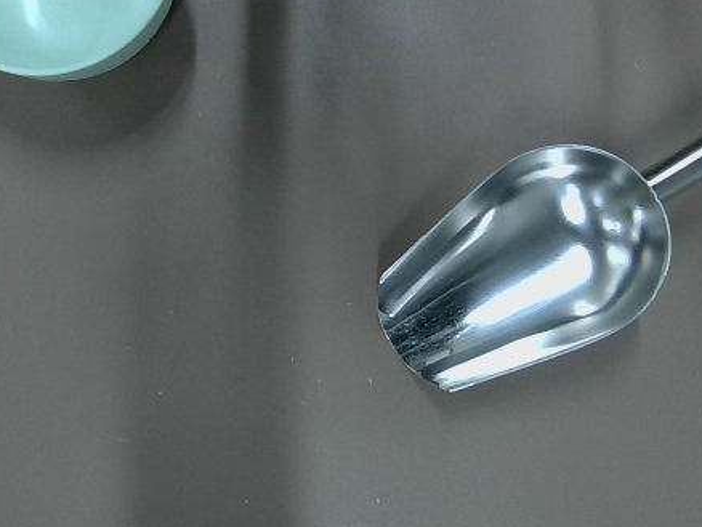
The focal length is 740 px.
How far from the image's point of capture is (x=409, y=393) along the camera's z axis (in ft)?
1.32

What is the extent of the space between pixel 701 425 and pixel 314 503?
0.21 meters

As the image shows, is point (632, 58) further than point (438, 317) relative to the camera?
Yes

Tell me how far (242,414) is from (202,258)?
0.09 meters

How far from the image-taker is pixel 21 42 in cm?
40.1

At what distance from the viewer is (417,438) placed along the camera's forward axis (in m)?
0.40

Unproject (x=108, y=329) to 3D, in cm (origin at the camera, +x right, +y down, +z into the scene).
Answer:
(-13.5, 3.7, 40.6)

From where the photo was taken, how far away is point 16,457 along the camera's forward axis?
40.0 centimetres

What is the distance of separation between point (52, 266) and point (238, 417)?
5.29 inches

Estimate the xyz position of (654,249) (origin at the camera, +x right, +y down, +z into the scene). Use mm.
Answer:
(149, -7, 371)

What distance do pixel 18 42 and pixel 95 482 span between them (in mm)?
246

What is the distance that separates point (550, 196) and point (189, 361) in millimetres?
210

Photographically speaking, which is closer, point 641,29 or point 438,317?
point 438,317

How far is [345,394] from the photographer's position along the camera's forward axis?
40.2cm

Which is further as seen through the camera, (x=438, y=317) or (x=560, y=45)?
(x=560, y=45)

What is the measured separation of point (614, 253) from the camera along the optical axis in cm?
37.7

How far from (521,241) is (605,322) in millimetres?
57

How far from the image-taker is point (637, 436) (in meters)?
0.40

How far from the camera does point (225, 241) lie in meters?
0.41

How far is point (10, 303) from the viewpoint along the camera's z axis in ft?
1.34

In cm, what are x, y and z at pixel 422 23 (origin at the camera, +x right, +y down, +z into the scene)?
(4.0, -13.5, 41.9)
